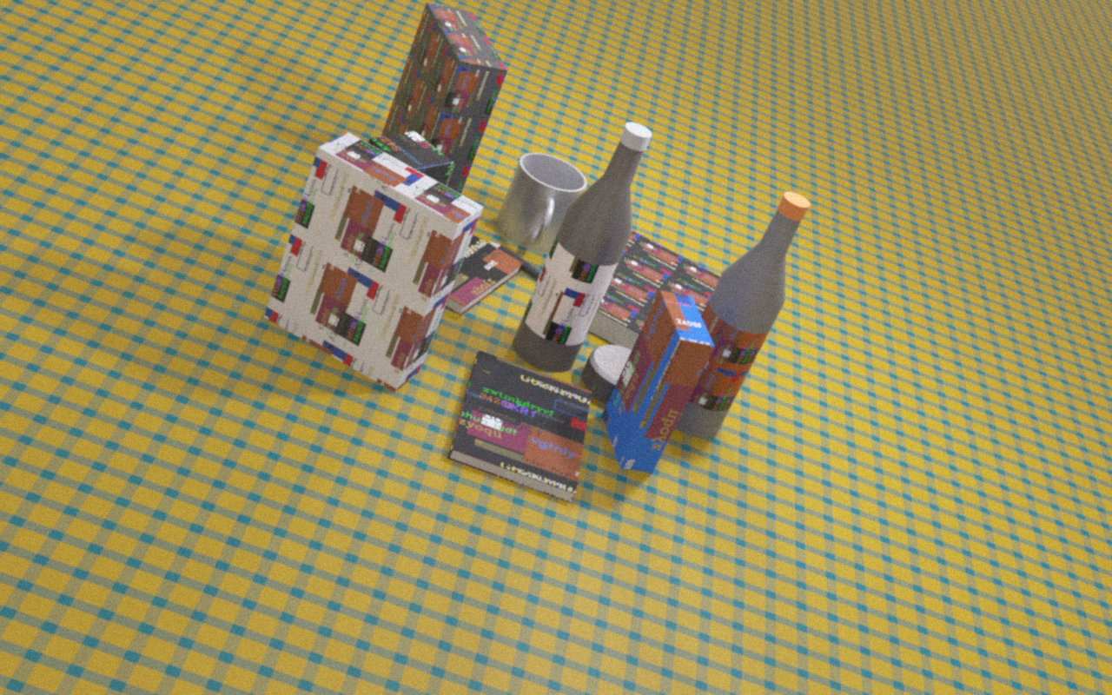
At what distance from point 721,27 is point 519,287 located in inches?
48.15

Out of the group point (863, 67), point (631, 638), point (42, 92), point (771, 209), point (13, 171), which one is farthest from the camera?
point (863, 67)

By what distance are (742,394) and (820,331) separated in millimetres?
258

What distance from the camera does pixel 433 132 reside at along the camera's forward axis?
6.756ft

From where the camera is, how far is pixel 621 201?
1.810m

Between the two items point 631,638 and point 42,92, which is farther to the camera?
point 42,92

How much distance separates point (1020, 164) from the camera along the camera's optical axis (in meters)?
3.058

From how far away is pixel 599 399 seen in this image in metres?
1.891

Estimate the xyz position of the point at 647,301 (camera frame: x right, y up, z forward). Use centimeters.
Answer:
(11.3, 5.7, 206.2)

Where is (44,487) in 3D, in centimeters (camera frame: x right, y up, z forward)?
(-44.7, -12.3, 146.2)

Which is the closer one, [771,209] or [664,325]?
[664,325]

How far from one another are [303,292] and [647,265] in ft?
1.771

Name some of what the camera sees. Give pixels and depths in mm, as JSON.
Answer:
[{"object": "box", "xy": [371, 261], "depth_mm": 1714}]

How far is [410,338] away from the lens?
5.680 ft

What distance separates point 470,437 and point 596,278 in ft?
0.806

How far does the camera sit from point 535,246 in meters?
2.128

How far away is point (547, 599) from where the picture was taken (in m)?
1.579

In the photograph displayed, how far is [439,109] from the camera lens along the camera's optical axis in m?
2.048
